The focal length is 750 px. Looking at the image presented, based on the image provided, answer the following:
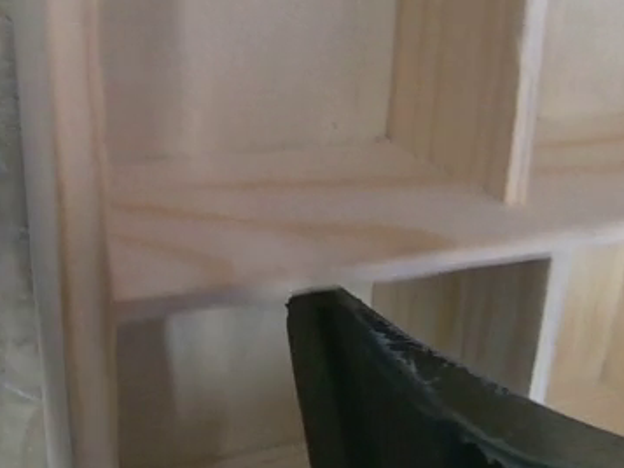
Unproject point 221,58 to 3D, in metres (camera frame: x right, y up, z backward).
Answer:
(-0.018, 0.035, -0.146)

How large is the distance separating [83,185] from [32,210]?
30 millimetres

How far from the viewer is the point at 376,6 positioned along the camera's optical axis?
15.9 centimetres

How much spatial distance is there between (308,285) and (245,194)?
2.9 cm

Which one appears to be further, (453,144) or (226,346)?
(226,346)

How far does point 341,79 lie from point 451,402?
84 mm

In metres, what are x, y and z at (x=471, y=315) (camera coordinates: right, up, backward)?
(0.031, -0.016, -0.161)

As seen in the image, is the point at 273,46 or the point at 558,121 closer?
the point at 273,46

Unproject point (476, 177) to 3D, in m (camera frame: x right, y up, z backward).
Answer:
(0.029, 0.011, -0.143)

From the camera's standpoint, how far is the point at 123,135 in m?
0.141

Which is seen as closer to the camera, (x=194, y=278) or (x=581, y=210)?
(x=194, y=278)

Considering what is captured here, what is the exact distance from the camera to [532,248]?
12.7 cm

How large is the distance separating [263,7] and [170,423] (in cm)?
9.5

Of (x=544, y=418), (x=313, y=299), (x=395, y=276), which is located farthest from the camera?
(x=313, y=299)

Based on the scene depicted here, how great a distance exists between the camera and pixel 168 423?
0.571 ft

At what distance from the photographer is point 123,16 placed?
13.4 cm

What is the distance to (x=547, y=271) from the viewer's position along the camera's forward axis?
0.468ft

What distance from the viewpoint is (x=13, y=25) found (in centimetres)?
12.7

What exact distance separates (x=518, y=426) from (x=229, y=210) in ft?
0.195

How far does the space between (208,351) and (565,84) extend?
0.347 feet

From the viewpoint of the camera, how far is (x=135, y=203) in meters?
0.130

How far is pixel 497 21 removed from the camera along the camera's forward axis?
133 millimetres

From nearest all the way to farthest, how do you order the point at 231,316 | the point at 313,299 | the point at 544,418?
the point at 544,418 → the point at 313,299 → the point at 231,316
